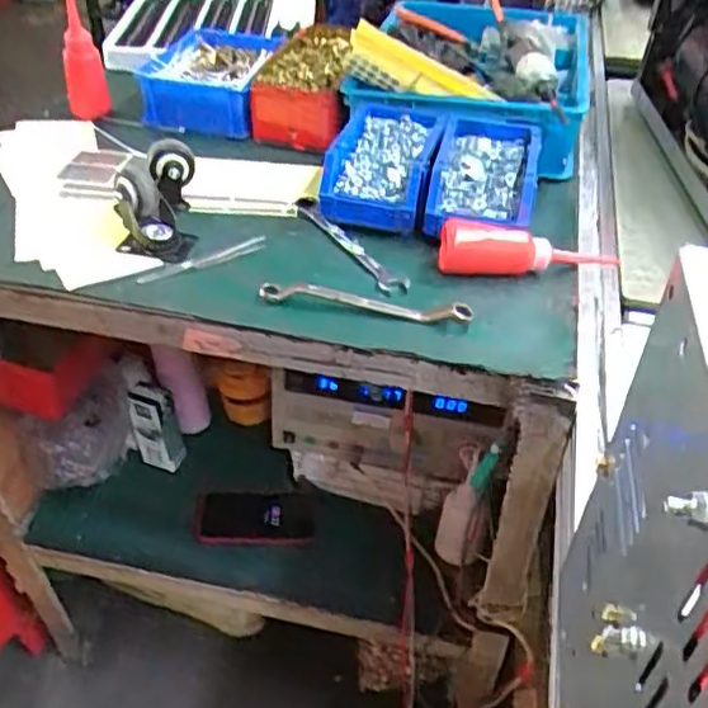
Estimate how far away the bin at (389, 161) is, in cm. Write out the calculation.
Opposite edges: (394, 106), (359, 227)
Actual size parallel to the image plane ≈ 13.0 cm
Apparent size = √((394 - 359)² + (227 - 106)²) = 126 px
Focal length ≈ 720 px
Distance from the camera = focal length · actual size / apparent size = 720 · 13.0 / 126 = 74.3 cm
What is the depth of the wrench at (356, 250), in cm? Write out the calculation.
Opposite edges: (296, 202), (405, 292)
Actual size parallel to the image plane ≈ 13.4 cm
Apparent size = √((405 - 296)² + (292 - 202)²) = 141 px
Distance from the camera = focal length · actual size / apparent size = 720 · 13.4 / 141 = 68.4 cm
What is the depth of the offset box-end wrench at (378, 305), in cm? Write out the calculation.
Opposite edges: (258, 291), (473, 317)
Actual size parallel to the image plane ≈ 18.6 cm
Apparent size = √((473 - 258)² + (317 - 291)²) = 217 px
Distance from the camera = focal length · actual size / apparent size = 720 · 18.6 / 217 = 61.7 cm
